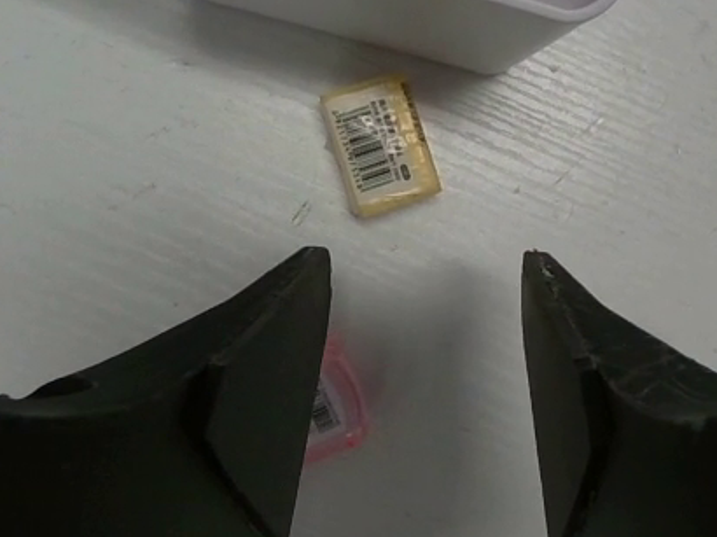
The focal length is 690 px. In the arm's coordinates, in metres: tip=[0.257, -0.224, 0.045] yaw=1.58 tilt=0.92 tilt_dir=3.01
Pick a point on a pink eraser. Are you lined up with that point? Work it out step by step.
Pink eraser: at (340, 401)
Going straight down, the gripper lands at: (404, 253)
Offset right in the image ≈ -0.017 m
Offset up in the image ≈ -0.035 m
Image right, in the arm's axes = (cos(yaw), sin(yaw)) = (cos(1.58), sin(1.58)) = (-0.009, 1.000)
Image up, in the arm's axes = (-sin(yaw), cos(yaw)) = (-1.000, -0.009)
Move = offset right × image right + offset up × image up = -0.017 × (-0.009, 1.000) + (-0.035) × (-1.000, -0.009) = (0.035, -0.017) m
New position = tip + move = (0.257, -0.224) + (0.035, -0.017) = (0.292, -0.241) m
Length of the move = √(0.035² + (-0.017)²) = 0.039 m
Lined up (within 0.02 m)? 0.039 ≥ 0.02, so no
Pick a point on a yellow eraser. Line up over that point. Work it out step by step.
Yellow eraser: at (382, 149)
Going straight down, the gripper lands at: (404, 253)
Offset right in the image ≈ -0.007 m
Offset up in the image ≈ 0.027 m
Image right, in the arm's axes = (cos(yaw), sin(yaw)) = (cos(1.58), sin(1.58)) = (-0.009, 1.000)
Image up, in the arm's axes = (-sin(yaw), cos(yaw)) = (-1.000, -0.009)
Move = offset right × image right + offset up × image up = -0.007 × (-0.009, 1.000) + 0.027 × (-1.000, -0.009) = (-0.027, -0.007) m
New position = tip + move = (0.257, -0.224) + (-0.027, -0.007) = (0.230, -0.231) m
Length of the move = √((-0.027)² + (-0.007)²) = 0.028 m
Lined up before the move (within 0.02 m)? 0.028 ≥ 0.02, so no
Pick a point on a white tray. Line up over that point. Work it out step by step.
White tray: at (427, 25)
Going straight down, the gripper lands at: (404, 253)
Offset right in the image ≈ 0.000 m
Offset up in the image ≈ 0.052 m
Image right, in the arm's axes = (cos(yaw), sin(yaw)) = (cos(1.58), sin(1.58)) = (-0.009, 1.000)
Image up, in the arm's axes = (-sin(yaw), cos(yaw)) = (-1.000, -0.009)
Move = offset right × image right + offset up × image up = 0.000 × (-0.009, 1.000) + 0.052 × (-1.000, -0.009) = (-0.052, 0.000) m
New position = tip + move = (0.257, -0.224) + (-0.052, 0.000) = (0.205, -0.224) m
Length of the move = √((-0.052)² + 0.000²) = 0.052 m
Lined up before the move (within 0.02 m)? 0.052 ≥ 0.02, so no
